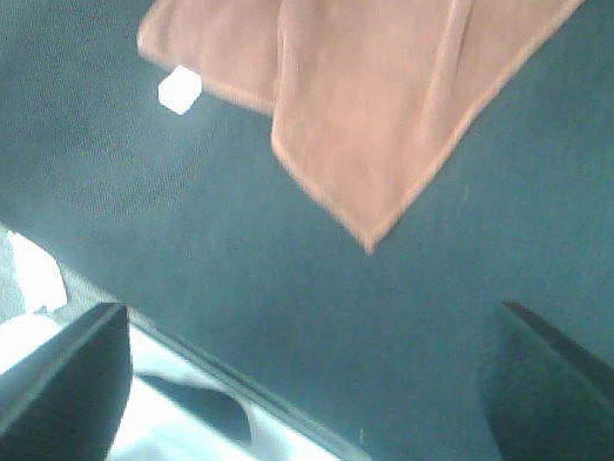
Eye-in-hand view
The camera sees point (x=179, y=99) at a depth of 489 mm.
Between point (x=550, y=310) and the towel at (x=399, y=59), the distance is 213 mm.
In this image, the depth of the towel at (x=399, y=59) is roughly 449 mm.
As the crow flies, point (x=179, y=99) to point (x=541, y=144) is 289 mm.
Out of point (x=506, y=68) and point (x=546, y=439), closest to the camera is point (x=546, y=439).
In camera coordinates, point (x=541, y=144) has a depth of 425 mm.
